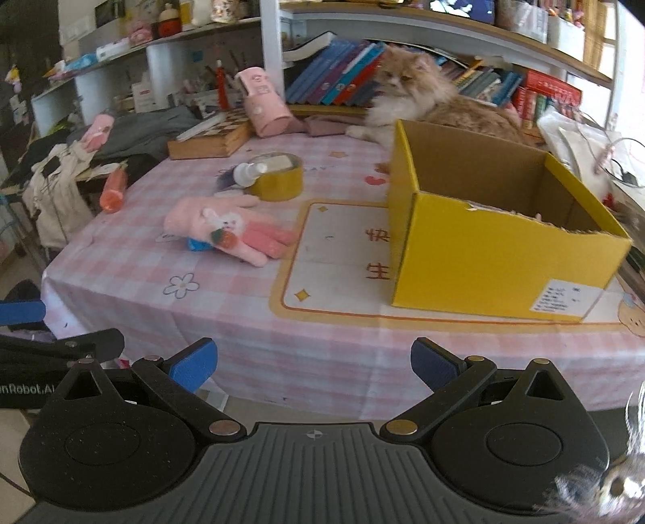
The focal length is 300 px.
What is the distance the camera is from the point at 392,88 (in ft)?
1.710

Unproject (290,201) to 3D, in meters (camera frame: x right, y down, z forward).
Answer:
(-0.031, -0.092, 0.410)

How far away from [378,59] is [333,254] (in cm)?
60.0

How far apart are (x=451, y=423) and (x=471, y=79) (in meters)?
0.827

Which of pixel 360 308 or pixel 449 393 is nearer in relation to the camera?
pixel 449 393

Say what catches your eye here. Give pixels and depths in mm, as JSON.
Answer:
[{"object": "orange bottle", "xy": [113, 189], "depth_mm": 401}, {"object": "open yellow box", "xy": [496, 233], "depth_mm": 191}, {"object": "small spray bottle", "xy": [250, 172], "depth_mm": 352}, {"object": "long-haired cat", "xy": [427, 99], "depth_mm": 504}, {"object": "pink rabbit glove", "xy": [225, 230], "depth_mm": 302}, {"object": "yellow tape roll", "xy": [280, 177], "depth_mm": 390}]

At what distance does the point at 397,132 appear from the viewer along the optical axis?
1.057 feet

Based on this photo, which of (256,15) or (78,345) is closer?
(78,345)

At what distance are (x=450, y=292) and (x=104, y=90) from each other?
1346mm

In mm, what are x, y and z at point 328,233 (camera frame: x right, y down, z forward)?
(19, -41, 354)

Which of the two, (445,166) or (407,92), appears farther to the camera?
(407,92)

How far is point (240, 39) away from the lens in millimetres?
769

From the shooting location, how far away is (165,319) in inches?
10.96

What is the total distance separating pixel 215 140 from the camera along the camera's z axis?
0.532m

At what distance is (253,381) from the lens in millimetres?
322

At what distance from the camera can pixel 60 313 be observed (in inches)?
13.85

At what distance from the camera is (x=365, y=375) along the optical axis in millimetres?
264

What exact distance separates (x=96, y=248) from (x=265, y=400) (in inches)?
12.55
